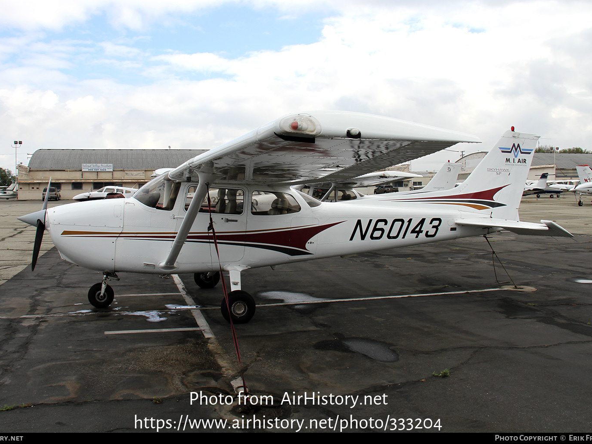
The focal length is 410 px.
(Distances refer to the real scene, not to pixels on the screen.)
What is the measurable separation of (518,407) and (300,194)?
4.47 meters

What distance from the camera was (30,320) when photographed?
19.5ft

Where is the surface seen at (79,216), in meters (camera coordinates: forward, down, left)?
(5.99, -0.08, 3.20)

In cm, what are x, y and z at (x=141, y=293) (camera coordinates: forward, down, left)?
(768, 135, 292)

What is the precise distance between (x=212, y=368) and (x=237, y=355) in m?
0.31

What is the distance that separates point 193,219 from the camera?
5797mm

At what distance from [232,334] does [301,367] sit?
1.30 m

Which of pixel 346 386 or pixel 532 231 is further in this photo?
pixel 532 231

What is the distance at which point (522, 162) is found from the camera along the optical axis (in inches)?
330

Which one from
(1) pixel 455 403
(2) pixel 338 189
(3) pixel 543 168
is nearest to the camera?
(1) pixel 455 403

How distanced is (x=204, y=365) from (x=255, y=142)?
248 centimetres

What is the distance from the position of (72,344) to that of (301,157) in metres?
3.66

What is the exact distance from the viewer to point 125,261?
6.12 meters

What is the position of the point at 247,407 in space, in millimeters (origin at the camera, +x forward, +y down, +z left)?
(3579, 1616, 427)

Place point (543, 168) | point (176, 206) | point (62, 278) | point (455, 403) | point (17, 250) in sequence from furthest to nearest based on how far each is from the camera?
1. point (543, 168)
2. point (17, 250)
3. point (62, 278)
4. point (176, 206)
5. point (455, 403)

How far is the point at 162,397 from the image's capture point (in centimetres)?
373

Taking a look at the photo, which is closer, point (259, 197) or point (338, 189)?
point (259, 197)

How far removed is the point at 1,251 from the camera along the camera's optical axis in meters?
12.1

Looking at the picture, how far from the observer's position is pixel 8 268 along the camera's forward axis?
9.59 metres

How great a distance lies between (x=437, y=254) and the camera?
12.5 m

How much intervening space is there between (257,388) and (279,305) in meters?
3.08

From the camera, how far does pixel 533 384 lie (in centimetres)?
409

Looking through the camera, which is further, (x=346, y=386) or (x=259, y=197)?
(x=259, y=197)
